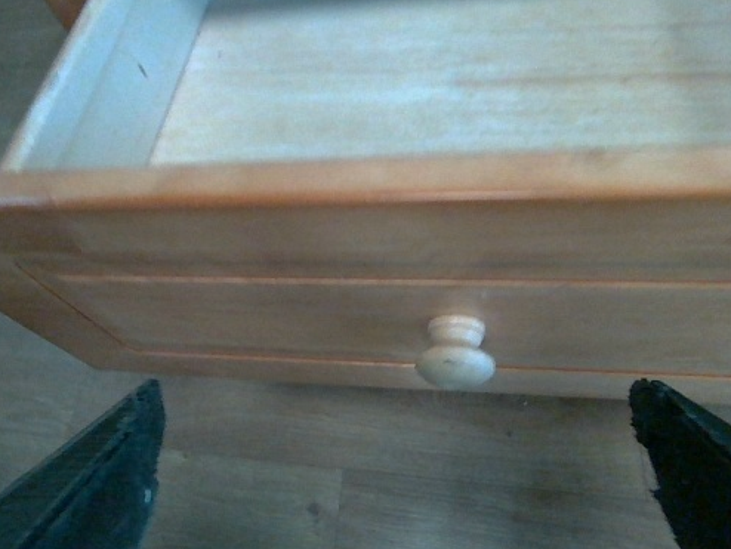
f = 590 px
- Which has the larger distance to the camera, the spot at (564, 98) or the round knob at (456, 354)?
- The spot at (564, 98).
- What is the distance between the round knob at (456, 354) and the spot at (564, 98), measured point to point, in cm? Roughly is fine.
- About 16 cm.
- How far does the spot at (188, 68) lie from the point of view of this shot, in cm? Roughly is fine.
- About 34 cm.
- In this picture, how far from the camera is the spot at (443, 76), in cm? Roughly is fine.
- About 30 cm.
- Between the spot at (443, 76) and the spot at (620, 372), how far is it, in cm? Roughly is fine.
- About 17 cm.
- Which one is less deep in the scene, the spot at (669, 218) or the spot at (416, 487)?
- The spot at (669, 218).
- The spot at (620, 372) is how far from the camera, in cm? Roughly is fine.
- About 21 cm.
